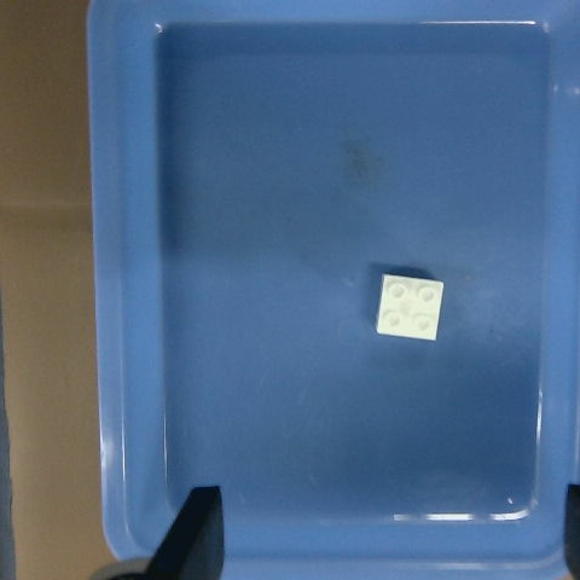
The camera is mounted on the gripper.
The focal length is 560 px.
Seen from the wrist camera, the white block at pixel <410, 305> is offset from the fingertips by 1.7 centimeters to the right.
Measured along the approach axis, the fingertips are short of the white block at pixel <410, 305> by 14.4 centimeters.
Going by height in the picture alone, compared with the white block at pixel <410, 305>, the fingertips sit lower.
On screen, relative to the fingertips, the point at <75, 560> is lower.
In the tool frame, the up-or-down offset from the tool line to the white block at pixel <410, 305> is 3.5 centimeters up.
